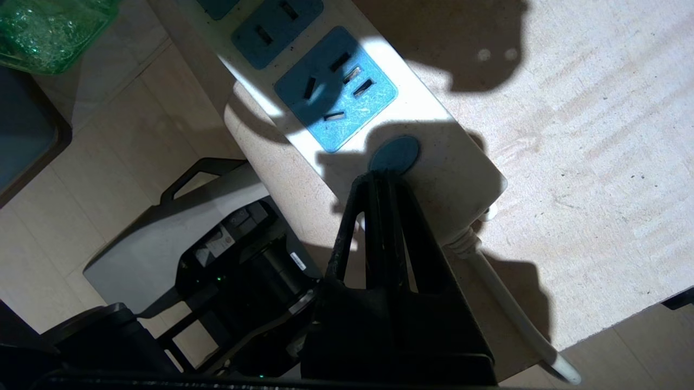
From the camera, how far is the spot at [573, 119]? 0.131 metres
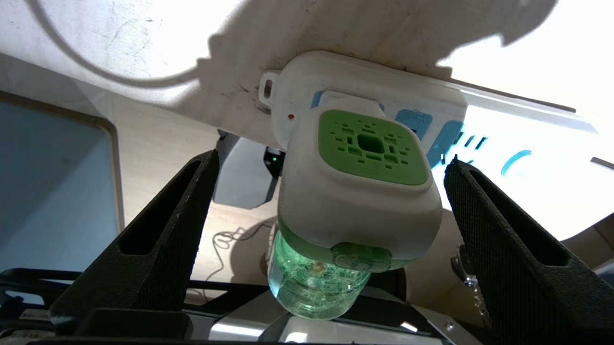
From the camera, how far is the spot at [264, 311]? 0.341 metres
